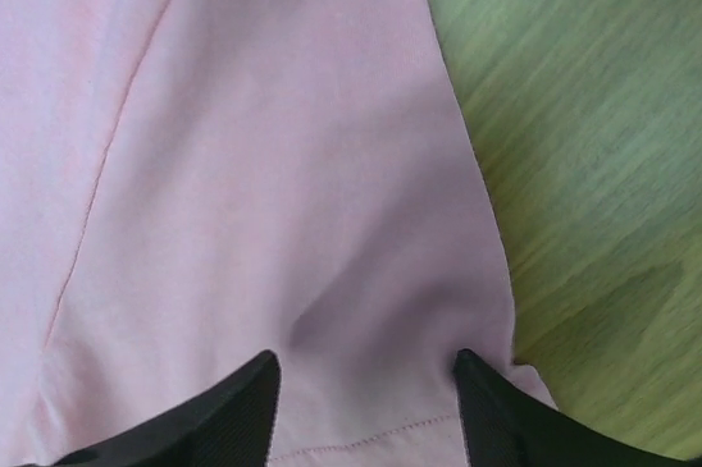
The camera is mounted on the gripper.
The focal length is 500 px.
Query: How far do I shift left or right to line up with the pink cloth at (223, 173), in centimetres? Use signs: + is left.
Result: 4
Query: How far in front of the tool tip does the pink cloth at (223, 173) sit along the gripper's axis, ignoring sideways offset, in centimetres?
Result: 4
